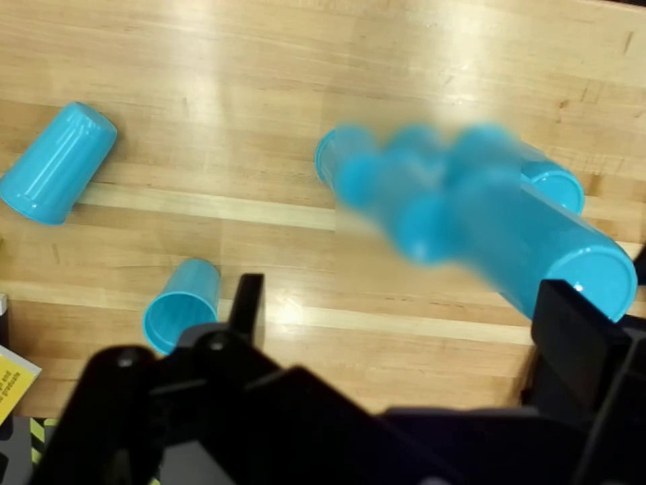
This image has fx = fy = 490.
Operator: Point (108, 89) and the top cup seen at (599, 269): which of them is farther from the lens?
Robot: I think point (108, 89).
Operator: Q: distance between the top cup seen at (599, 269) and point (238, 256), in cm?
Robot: Roughly 42.2 cm in a straight line.
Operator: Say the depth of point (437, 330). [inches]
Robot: Estimated at 25.4 in.
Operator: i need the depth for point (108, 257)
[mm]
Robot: About 581 mm.
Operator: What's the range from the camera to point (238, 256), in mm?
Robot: It's roughly 591 mm from the lens.
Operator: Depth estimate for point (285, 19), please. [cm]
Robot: Point (285, 19) sits about 51.2 cm away.
